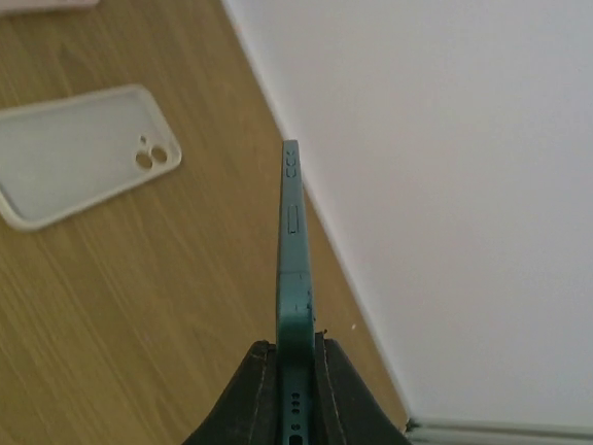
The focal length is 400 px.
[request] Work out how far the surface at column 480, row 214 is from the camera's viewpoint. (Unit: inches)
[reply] Roughly 18.0 inches.
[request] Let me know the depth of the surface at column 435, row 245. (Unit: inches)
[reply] Roughly 19.6 inches.
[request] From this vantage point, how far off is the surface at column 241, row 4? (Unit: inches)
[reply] Roughly 19.8 inches.
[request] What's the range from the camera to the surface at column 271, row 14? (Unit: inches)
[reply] Roughly 19.2 inches.
